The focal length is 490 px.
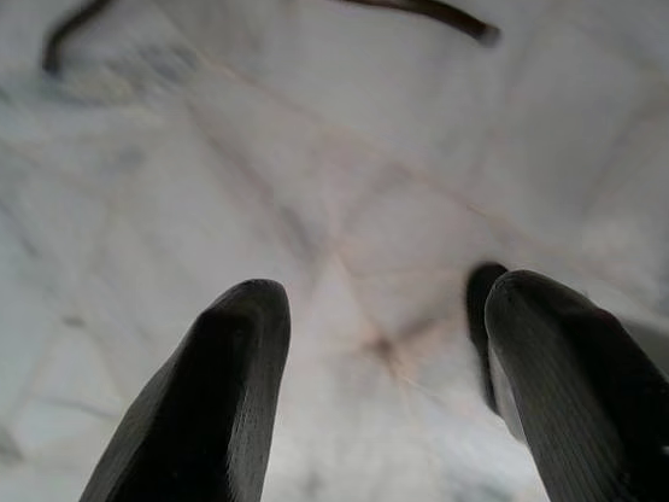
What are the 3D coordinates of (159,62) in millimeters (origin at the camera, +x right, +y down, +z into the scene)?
(-275, -298, 790)

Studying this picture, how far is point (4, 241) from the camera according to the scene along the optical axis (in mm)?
852

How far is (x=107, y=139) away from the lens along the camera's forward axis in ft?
2.685

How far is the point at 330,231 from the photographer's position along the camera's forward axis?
0.681 metres

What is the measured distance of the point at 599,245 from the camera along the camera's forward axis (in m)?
0.620

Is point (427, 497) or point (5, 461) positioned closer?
point (427, 497)

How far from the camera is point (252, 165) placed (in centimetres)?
71.5

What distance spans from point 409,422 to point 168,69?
64.3 cm

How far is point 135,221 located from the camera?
794mm

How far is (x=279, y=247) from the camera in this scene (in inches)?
27.41

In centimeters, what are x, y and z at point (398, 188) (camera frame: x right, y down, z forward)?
(8.7, -8.4, 66.7)

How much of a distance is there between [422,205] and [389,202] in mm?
44

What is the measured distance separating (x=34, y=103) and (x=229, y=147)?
38.7 cm

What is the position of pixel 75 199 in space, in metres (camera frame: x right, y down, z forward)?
(-0.429, -0.085, 0.831)

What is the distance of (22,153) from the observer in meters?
0.854

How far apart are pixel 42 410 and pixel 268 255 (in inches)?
19.03

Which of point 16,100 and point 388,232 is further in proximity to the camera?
point 16,100

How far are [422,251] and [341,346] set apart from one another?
17.0cm

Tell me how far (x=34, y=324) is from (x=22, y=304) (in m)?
0.040

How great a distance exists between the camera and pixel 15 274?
844 mm
